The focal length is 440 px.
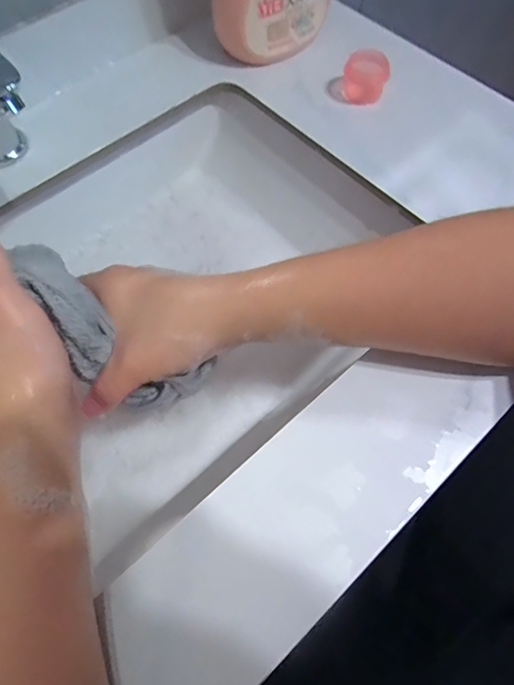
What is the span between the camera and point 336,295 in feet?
0.836

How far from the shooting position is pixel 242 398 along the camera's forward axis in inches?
14.88

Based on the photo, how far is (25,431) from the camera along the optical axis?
22.4 centimetres

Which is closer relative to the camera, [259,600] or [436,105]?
[259,600]

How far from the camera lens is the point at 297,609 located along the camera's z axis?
0.802ft

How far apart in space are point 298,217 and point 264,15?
186 mm

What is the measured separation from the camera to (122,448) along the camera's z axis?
1.199 feet

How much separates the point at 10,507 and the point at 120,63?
443 mm

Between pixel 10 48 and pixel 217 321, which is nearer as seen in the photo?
pixel 217 321

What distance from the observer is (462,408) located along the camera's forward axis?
292 mm

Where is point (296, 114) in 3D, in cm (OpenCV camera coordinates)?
(3.8, -21.8, 41.4)

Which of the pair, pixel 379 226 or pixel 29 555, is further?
pixel 379 226

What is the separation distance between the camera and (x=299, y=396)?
1.223ft

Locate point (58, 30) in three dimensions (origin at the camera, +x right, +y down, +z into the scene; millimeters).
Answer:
(-188, -297, 414)

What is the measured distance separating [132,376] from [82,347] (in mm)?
35

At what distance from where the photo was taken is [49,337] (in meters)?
0.254

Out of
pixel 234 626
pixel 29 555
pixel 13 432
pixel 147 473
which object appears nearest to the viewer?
pixel 29 555

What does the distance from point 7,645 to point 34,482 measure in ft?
0.219

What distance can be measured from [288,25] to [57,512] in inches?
18.25

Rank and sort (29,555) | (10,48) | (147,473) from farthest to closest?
(10,48)
(147,473)
(29,555)

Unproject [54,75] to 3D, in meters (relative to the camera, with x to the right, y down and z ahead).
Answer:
(-0.198, -0.261, 0.426)

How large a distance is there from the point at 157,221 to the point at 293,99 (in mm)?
186

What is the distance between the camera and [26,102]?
41.5 cm
